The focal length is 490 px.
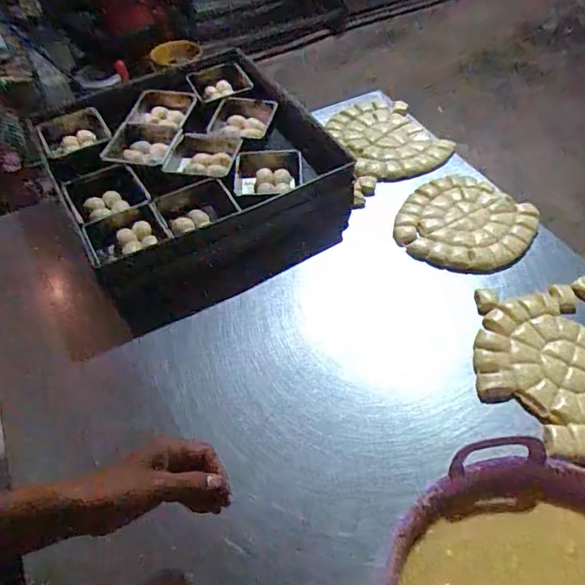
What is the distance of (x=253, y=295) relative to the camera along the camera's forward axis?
759mm

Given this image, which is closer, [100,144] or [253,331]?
[253,331]

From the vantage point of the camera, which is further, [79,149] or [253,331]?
[79,149]

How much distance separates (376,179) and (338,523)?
1.968 feet

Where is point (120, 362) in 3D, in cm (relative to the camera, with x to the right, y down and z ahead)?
(-24.8, 10.1, 70.7)

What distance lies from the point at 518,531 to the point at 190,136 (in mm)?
781

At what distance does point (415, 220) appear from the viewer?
0.833 meters

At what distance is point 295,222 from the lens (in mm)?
795

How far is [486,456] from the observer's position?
19.31 inches

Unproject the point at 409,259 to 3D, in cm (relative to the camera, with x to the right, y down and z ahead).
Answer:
(19.1, -5.4, 80.0)

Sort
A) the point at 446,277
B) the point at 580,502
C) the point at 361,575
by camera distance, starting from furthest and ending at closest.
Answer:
1. the point at 446,277
2. the point at 361,575
3. the point at 580,502

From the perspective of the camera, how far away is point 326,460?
24.43 inches

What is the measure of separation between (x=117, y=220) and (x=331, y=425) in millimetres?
469

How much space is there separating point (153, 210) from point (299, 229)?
23.7cm

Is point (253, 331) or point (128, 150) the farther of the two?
point (128, 150)

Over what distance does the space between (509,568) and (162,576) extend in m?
0.357

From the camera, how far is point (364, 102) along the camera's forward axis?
1043 millimetres

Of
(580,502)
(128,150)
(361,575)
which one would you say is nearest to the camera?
(580,502)

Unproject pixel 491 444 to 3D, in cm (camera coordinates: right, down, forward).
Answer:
(19.7, 15.0, 48.4)

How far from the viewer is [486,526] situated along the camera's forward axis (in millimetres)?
481

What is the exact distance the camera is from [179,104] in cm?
99.4

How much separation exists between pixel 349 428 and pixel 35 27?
2.513 meters

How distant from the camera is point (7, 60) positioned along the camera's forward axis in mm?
1558
